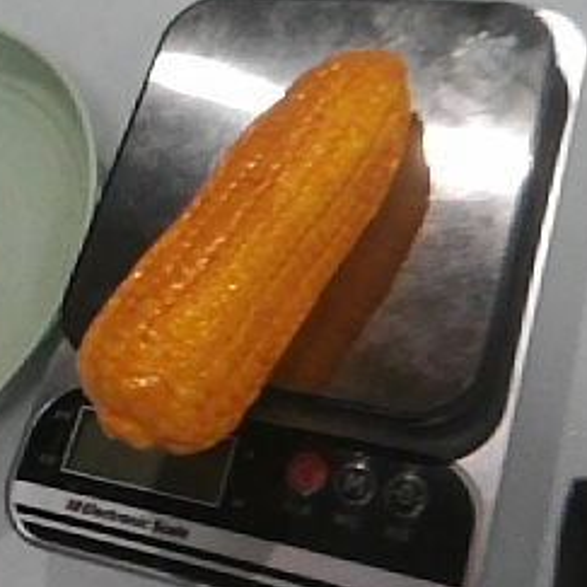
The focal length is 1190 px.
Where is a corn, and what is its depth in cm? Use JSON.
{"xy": [250, 245], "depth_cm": 31.7}
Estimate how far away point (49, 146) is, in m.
0.445
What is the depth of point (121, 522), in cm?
34.9
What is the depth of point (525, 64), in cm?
35.8
